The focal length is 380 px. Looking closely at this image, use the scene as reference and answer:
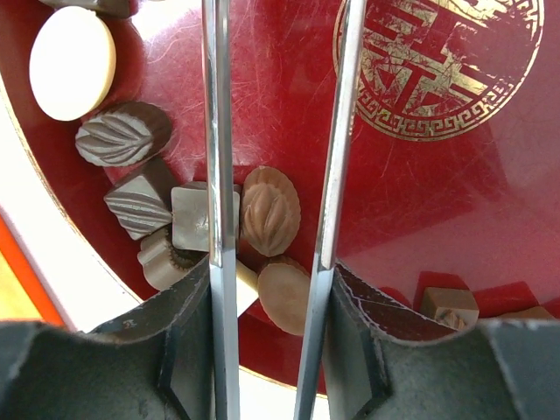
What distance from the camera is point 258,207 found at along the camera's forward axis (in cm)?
14.6

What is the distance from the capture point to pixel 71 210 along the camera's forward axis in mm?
147

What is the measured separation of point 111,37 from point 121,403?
12.7 cm

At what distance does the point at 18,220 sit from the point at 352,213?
0.522ft

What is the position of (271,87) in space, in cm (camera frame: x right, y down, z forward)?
(-0.3, -4.6, 14.2)

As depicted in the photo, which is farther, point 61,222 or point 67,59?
point 61,222

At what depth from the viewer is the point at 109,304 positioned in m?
0.195

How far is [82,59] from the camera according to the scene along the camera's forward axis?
0.430ft

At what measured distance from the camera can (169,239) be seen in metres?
0.155

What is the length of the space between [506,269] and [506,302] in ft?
0.057

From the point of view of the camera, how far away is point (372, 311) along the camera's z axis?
0.083 m

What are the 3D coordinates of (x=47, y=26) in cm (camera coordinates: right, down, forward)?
(-8.0, -6.3, 12.9)

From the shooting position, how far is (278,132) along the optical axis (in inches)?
5.86

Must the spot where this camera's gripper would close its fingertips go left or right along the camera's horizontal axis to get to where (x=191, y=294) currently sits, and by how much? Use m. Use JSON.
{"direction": "left", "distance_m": 0.019}

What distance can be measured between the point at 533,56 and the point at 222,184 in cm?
11.8

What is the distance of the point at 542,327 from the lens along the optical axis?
3.4 cm

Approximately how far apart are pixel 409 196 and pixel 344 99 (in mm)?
74

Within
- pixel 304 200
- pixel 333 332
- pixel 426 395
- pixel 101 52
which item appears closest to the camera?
pixel 426 395

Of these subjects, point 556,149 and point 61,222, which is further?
point 61,222

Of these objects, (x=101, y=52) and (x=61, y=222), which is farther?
(x=61, y=222)

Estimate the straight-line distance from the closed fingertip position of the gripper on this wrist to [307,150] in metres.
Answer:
0.043

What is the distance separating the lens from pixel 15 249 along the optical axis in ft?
0.608

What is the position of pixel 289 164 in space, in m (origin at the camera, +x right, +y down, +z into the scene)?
(0.004, -0.018, 0.153)

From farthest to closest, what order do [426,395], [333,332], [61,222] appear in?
[61,222] > [333,332] > [426,395]

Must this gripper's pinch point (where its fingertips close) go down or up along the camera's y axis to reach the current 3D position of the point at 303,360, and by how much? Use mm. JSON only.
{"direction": "down", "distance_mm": 26}

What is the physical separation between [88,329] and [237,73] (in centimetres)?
15.8

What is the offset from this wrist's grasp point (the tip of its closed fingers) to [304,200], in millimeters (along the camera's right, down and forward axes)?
(13, -21, 9)
